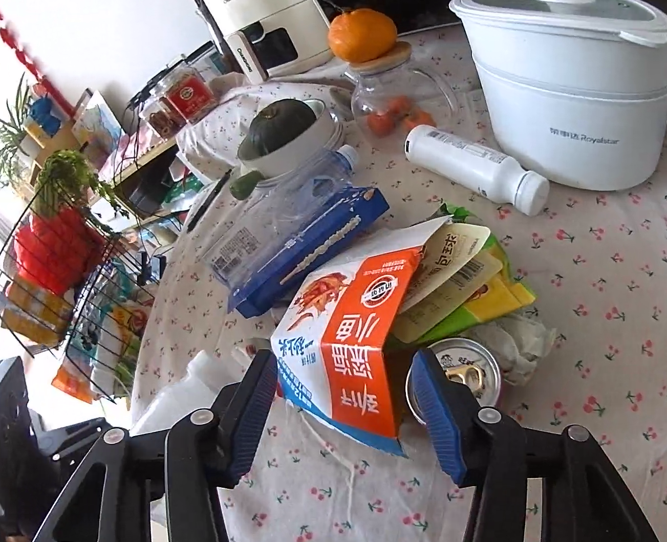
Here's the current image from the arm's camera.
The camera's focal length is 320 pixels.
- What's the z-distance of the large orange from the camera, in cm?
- ~28.0 cm
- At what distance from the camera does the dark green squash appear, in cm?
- ~39.2 cm
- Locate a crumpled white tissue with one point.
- (x=523, y=341)
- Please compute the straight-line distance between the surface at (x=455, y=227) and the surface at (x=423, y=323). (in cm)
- ~7.6 cm
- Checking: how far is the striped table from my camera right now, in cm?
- striped table not found
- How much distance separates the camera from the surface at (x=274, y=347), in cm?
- ~24.7 cm
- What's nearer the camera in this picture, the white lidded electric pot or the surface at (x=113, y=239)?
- the white lidded electric pot
